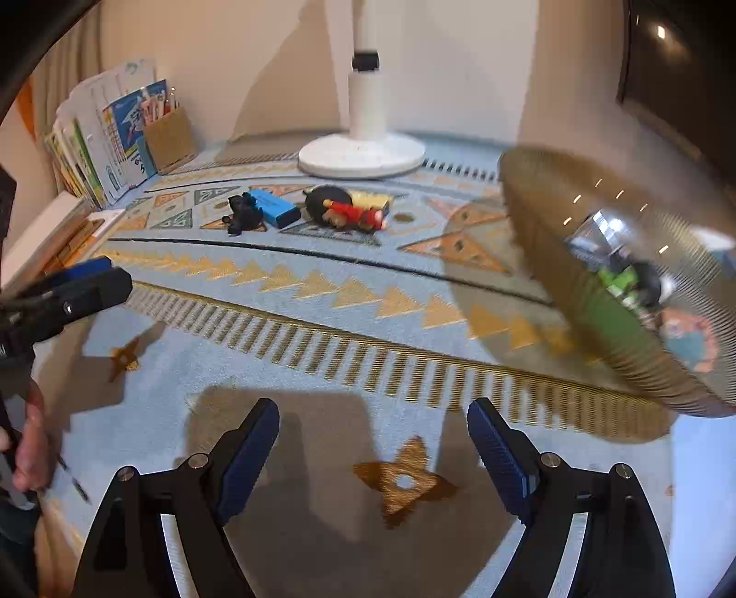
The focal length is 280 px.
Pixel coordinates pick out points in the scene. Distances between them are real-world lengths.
<question>how far is it the spot at pixel [269, 184] to the spot at pixel [248, 209]</question>
<answer>0.092 m</answer>
<question>Distance from camera: which is greater, the spot at pixel [603, 398] or the spot at pixel [505, 259]?</question>
<answer>the spot at pixel [505, 259]</answer>
<question>Between the spot at pixel [486, 297] and the spot at pixel [446, 410], which is further from where the shot was taken?</question>
<answer>the spot at pixel [486, 297]</answer>
<question>What is the range offset of the spot at pixel [269, 184] behind the spot at pixel [461, 250]?</question>
<answer>0.084 m</answer>
